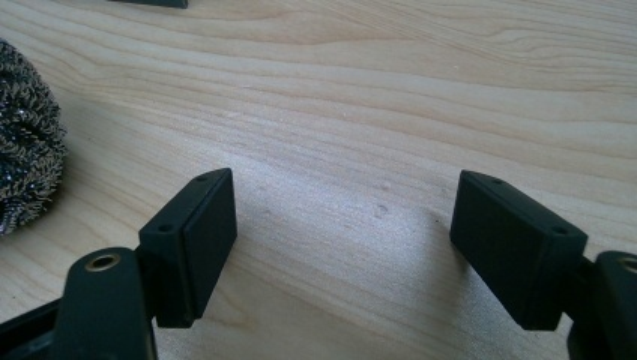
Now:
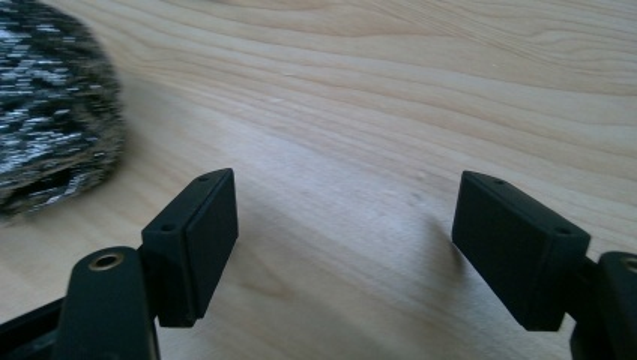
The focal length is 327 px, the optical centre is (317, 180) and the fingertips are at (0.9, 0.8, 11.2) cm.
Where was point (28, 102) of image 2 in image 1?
out of view
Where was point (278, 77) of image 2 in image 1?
[235, 90]
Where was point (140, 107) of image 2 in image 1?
[87, 129]
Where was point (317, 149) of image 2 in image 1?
[278, 163]
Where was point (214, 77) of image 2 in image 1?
[167, 93]
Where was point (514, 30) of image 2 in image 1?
[473, 31]
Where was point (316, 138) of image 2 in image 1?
[276, 152]
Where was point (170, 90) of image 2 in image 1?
[119, 110]
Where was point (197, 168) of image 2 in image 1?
[151, 192]
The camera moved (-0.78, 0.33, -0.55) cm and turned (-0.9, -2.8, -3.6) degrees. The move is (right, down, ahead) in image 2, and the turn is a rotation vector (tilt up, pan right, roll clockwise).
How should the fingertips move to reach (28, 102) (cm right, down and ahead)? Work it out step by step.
Match in image 1: out of view, so can't triangulate
Estimated depth ≈ 8.4 cm
Right of the camera = (x - centre x) × depth / focal length = (28 - 317) × 8.4 / 327 = -7.4 cm
Down from the camera = (y - centre y) × depth / focal length = (102 - 180) × 8.4 / 327 = -2.0 cm
From the fingertips = (right, down, depth) - fingertips = (-7.4, -2.0, 8.4) - (0.9, 0.8, 11.2) = (-8.3, -2.8, -2.8) cm
Would closing now pinch that exact spot? no
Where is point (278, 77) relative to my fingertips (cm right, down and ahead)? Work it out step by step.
Match in image 1: (235, 90)
Lens distortion: small
Corrected for the turn = (235, 90) rotated by (0.9, 2.8, 3.6) degrees = (257, 81)
Shift in x = 257 - 278 = -21 px
Pixels from centre = 257 - 317 = -60 px
Depth = (focal length × move right - pixels from centre × move ahead) / shift = (327 × (-0.78) - (-60) × (-0.55)) / (-21) = (-255.06 - 33) / (-21) = -288.06 / (-21) = 13.7 cm
Right of the camera = (x - centre x) × depth / focal length = (278 - 317) × 13.7 / 327 = -1.6 cm
Down from the camera = (y - centre y) × depth / focal length = (77 - 180) × 13.7 / 327 = -4.3 cm
From the fingertips = (right, down, depth) - fingertips = (-1.6, -4.3, 13.7) - (0.9, 0.8, 11.2) = (-2.5, -5.1, 2.5) cm
Would closing now pinch that exact spot? no
